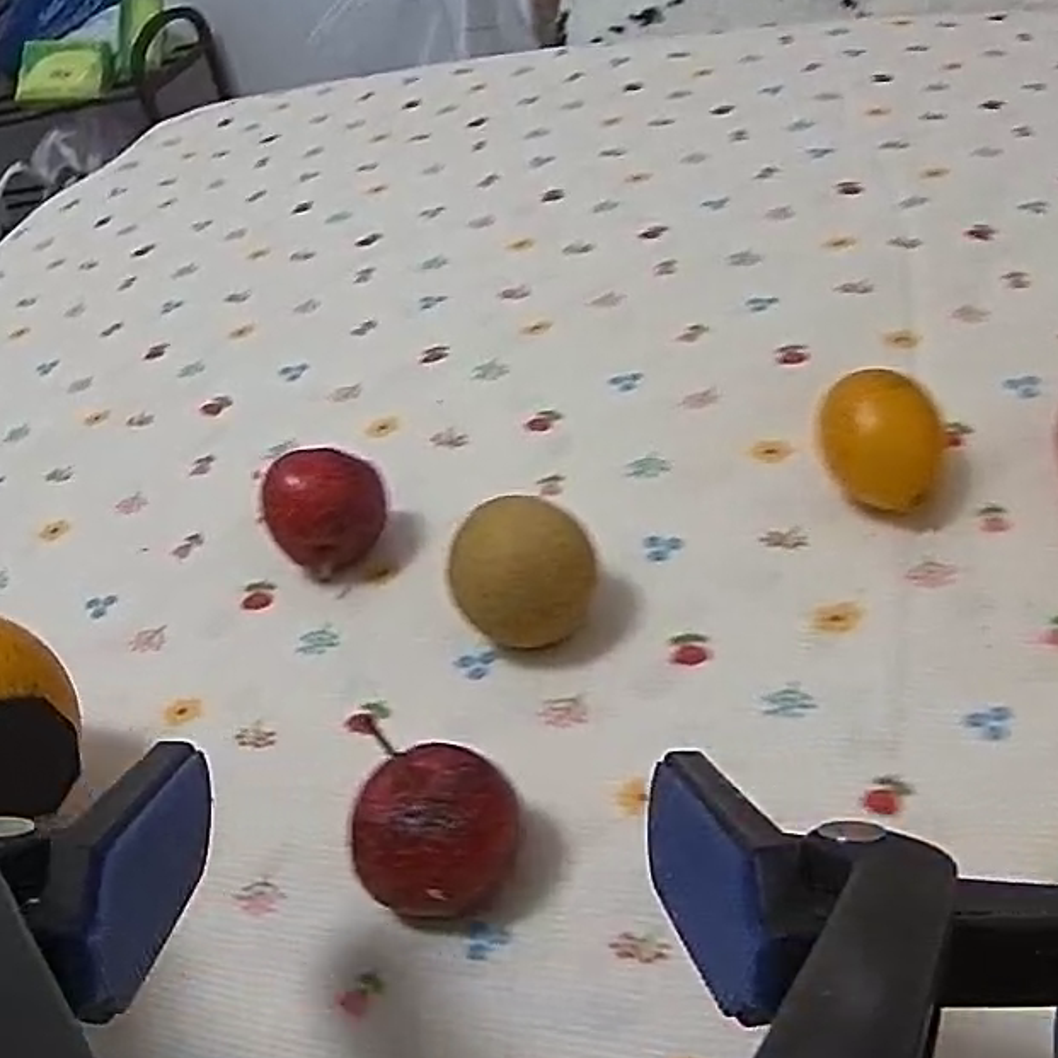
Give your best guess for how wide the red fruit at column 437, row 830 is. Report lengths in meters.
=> 0.025m
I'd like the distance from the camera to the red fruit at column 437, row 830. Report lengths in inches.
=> 6.8in
